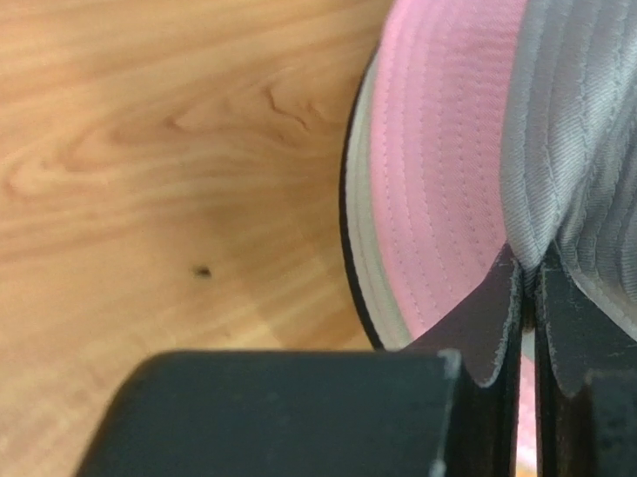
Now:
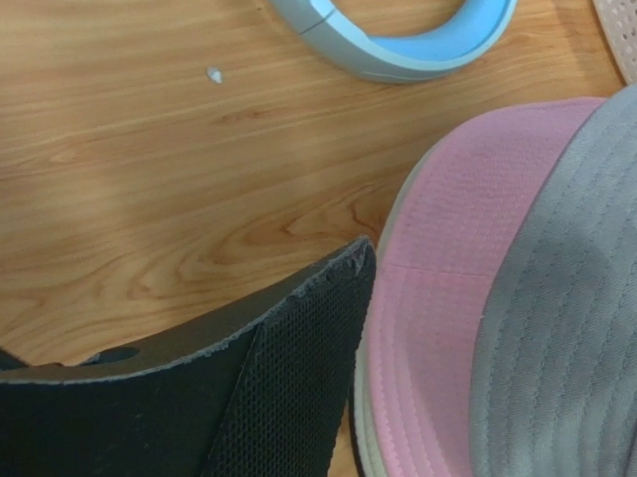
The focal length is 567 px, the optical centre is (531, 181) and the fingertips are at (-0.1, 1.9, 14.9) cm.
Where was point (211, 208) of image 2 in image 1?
[54, 97]
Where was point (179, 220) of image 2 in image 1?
[6, 113]
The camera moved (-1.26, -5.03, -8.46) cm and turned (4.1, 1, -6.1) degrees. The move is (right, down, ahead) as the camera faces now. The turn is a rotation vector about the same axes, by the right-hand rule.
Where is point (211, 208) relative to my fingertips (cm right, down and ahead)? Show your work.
Match in image 1: (54, 97)
Lens distortion: small
Corrected for the turn = (54, 97) rotated by (-4.1, -1, 6.1) degrees = (52, 86)
Disparity in x = 52 - 211 = -159 px
Pixels from centre = 52 - 531 = -479 px
Depth = (focal length * move right - pixels from centre * move ahead) / disparity = (567 * (-1.26) - (-479) * (-8.46)) / (-159) = (-714.42 - 4052.34) / (-159) = -4766.76 / (-159) = 30.0 cm
Right of the camera: about -17.2 cm
Down from the camera: about 1.4 cm
Offset = (right, down, depth) - fingertips = (-17.2, 1.4, 30.0) - (-0.1, 1.9, 14.9) = (-17.1, -0.5, 15.1) cm
Between the fingers? no
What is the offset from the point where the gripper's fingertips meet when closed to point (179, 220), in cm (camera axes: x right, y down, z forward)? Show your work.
Match in image 1: (6, 113)
Lens distortion: small
Corrected for the turn = (6, 113) rotated by (-4.1, -1, 6.1) degrees = (1, 97)
Disparity in x = 1 - 179 = -178 px
Pixels from centre = 1 - 531 = -530 px
Depth = (focal length * move right - pixels from centre * move ahead) / disparity = (567 * (-1.26) - (-530) * (-8.46)) / (-178) = (-714.42 - 4483.8) / (-178) = -5198.22 / (-178) = 29.2 cm
Right of the camera: about -18.4 cm
Down from the camera: about 2.0 cm
Offset = (right, down, depth) - fingertips = (-18.4, 2.0, 29.2) - (-0.1, 1.9, 14.9) = (-18.3, 0.1, 14.3) cm
Between the fingers? no
